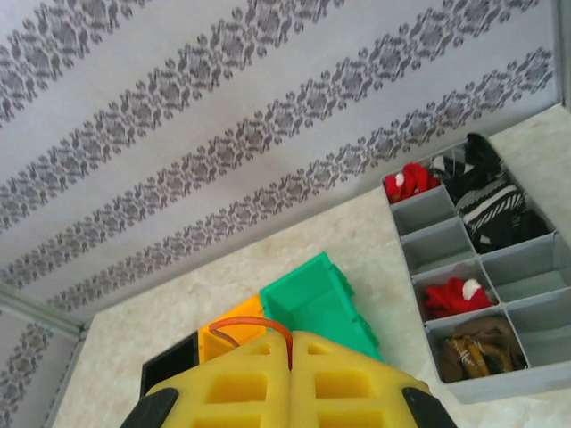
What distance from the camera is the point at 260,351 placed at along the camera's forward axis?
7.9cm

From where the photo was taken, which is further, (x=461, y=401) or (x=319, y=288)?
(x=319, y=288)

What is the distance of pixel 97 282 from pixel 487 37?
919 mm

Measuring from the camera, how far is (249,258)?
2.374 feet

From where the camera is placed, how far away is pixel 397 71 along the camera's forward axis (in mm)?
512

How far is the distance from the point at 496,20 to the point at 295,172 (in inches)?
14.34

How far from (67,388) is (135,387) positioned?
11.46 inches

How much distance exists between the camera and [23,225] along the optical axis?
708mm

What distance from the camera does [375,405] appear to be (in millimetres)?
59

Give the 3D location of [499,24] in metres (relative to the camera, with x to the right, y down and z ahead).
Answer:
(0.289, -0.261, 0.469)

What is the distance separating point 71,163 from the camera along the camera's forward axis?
0.609 meters

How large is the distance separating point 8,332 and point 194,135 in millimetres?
705

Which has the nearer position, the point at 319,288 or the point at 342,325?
the point at 342,325

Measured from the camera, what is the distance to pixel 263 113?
0.554 metres

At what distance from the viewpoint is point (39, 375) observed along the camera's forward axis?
0.852m

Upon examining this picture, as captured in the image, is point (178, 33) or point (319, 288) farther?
point (319, 288)

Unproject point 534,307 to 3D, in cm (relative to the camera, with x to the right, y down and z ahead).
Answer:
(24.7, 8.9, 34.3)
